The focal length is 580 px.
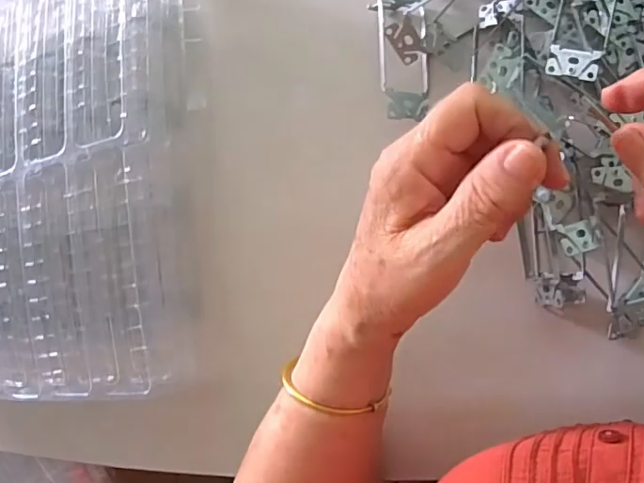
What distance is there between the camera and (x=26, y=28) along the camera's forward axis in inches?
15.97

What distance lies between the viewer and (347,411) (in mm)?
320

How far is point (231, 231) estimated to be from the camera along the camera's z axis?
1.420ft

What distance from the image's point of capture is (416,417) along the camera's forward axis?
39.1 centimetres

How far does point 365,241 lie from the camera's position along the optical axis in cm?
26.5

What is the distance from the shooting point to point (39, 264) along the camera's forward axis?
411mm

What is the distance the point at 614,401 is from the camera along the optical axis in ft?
1.155

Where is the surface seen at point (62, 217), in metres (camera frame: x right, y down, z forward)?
(-0.197, -0.021, 0.406)

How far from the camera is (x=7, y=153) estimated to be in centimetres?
42.2

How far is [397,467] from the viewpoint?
1.292ft
